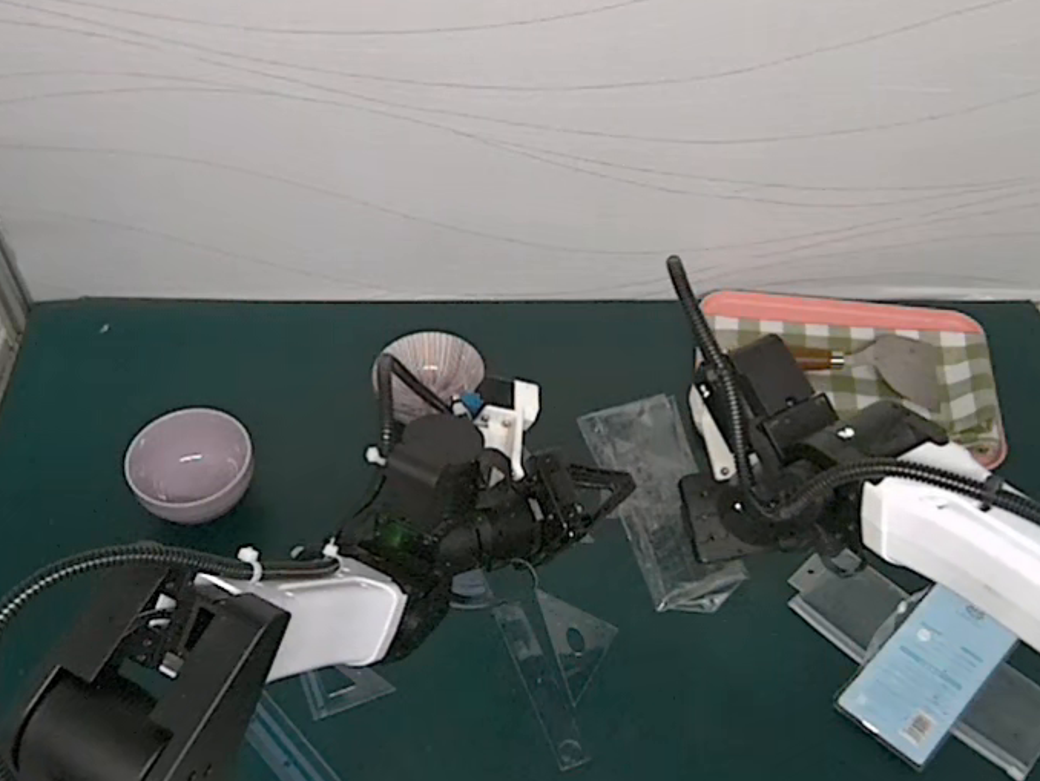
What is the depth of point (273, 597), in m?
0.581
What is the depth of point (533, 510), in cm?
83.6
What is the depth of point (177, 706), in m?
0.519
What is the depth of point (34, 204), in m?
1.142
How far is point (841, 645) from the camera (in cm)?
98.2
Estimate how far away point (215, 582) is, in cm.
57.0
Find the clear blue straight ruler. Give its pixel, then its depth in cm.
(296, 766), 90.7 cm
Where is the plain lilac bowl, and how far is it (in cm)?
(183, 464), 106.5 cm
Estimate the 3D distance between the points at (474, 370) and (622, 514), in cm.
27.7
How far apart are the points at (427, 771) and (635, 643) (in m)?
0.213
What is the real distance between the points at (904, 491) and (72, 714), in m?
0.434
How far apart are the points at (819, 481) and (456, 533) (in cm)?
27.2
